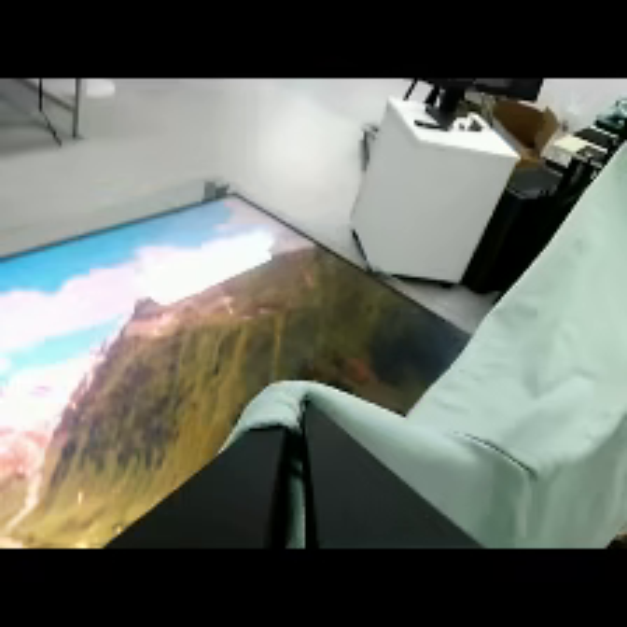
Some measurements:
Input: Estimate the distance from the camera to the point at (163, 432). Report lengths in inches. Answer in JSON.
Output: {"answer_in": 35.9}
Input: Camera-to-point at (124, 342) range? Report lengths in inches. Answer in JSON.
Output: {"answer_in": 41.1}
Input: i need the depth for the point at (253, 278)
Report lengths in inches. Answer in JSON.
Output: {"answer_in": 50.6}
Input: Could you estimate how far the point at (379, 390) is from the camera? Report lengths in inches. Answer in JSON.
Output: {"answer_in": 43.2}
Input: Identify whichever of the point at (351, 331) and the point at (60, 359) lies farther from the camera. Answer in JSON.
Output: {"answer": "point at (351, 331)"}
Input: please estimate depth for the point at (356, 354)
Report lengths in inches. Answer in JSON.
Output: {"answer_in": 45.7}
